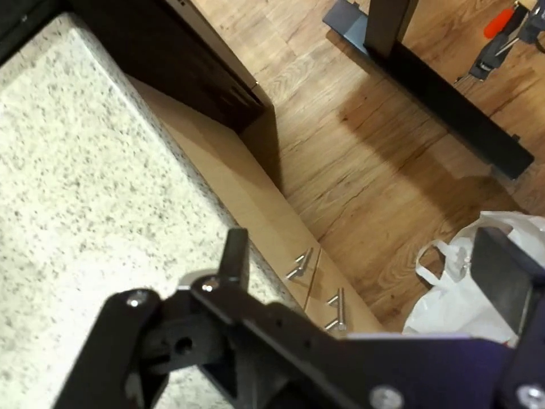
The vector from pixel (385, 89) to the white bag at pixel (465, 301) has a length of 61.3 cm.
Between the speckled counter at pixel (62, 170) and the white bag at pixel (465, 301), the one closer to the camera is the speckled counter.
From where the picture was taken, pixel (436, 294) is about 98.6 cm away.
Weighing pixel (214, 16) against pixel (48, 257) for camera distance, the nearer is pixel (48, 257).
